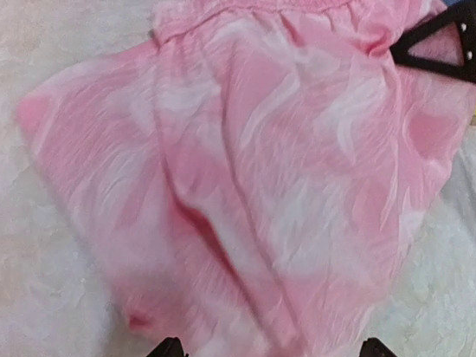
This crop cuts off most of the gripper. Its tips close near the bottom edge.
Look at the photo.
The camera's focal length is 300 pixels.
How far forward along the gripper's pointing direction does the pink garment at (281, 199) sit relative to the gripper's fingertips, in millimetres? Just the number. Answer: 83
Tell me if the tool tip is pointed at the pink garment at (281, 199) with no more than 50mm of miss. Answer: yes
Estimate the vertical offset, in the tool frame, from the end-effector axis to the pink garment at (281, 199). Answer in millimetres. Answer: up by 22
